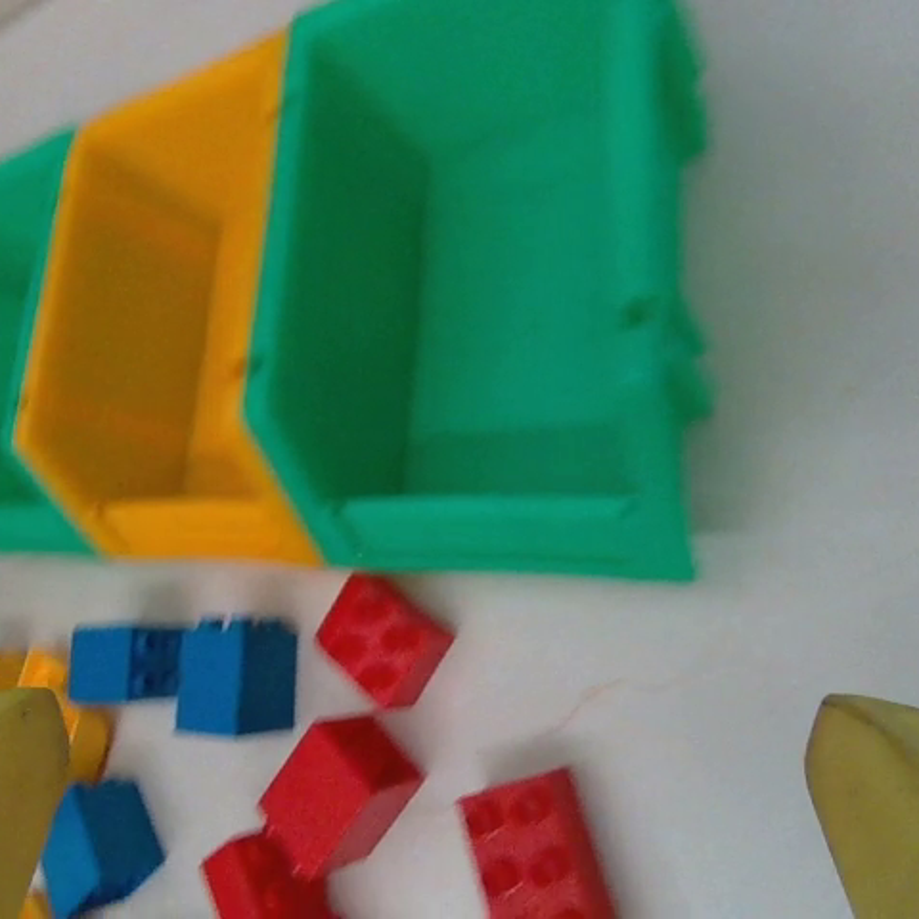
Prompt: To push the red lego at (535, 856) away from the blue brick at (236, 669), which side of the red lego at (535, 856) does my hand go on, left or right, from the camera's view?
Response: left

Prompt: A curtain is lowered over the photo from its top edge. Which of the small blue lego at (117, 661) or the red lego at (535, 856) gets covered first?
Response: the small blue lego

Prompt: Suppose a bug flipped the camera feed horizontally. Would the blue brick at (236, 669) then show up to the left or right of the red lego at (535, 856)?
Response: right

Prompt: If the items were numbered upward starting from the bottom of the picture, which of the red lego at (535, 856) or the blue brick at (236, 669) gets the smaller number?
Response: the red lego

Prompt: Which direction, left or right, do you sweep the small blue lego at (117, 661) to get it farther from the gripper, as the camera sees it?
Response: left

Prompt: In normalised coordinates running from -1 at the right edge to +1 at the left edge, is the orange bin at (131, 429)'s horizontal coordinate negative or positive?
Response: positive

